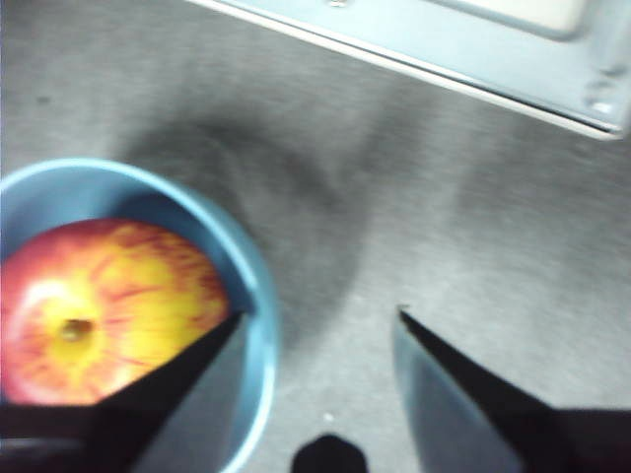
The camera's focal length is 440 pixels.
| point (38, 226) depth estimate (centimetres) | 16.7 |
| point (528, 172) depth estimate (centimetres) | 16.7 |
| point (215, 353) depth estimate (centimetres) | 10.0 |
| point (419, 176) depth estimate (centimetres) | 17.5 |
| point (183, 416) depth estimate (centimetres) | 8.2 |
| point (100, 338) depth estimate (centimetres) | 13.6 |
